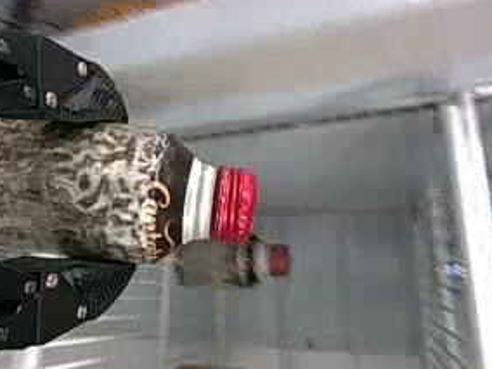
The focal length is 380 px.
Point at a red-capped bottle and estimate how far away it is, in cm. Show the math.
Location: (99, 189)
Endpoints: (92, 254), (100, 123)
Apparent size = √((100 − 92)² + (254 − 123)²) = 131 px
Real size ≈ 5.2 cm
Depth = focal length × real size / apparent size = 380 × 5.2 / 131 = 15.1 cm
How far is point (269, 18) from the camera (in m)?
0.200
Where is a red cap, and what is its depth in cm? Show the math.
Location: (236, 189)
Endpoints: (228, 243), (239, 168)
Apparent size = √((239 − 228)² + (243 − 168)²) = 76 px
Real size ≈ 3.2 cm
Depth = focal length × real size / apparent size = 380 × 3.2 / 76 = 16.0 cm
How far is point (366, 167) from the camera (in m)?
0.368
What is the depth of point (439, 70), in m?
0.216
